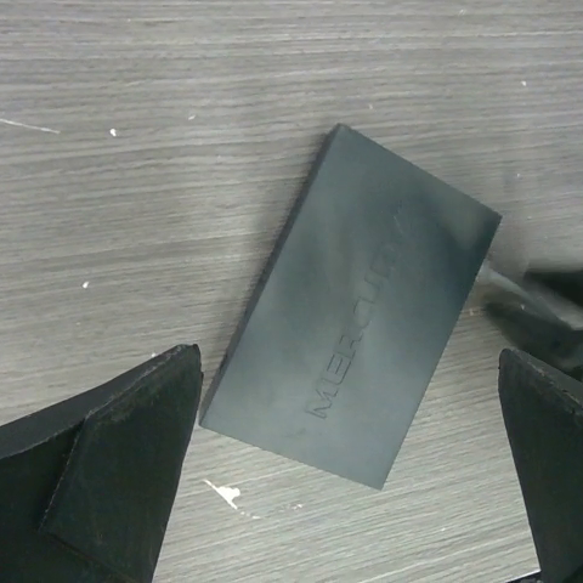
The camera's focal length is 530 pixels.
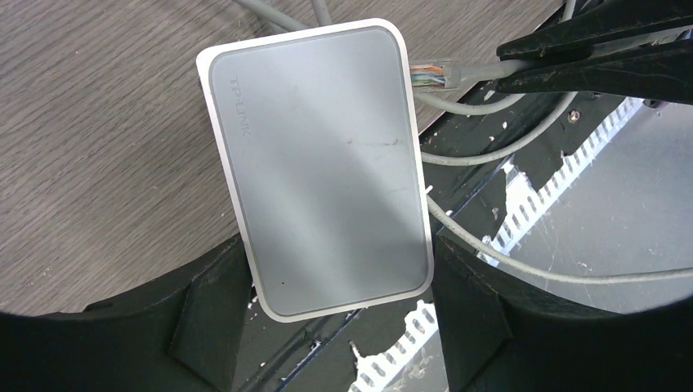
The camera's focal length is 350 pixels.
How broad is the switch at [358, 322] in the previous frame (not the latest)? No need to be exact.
0.10 m.
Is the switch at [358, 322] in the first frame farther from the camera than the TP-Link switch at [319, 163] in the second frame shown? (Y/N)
Y.
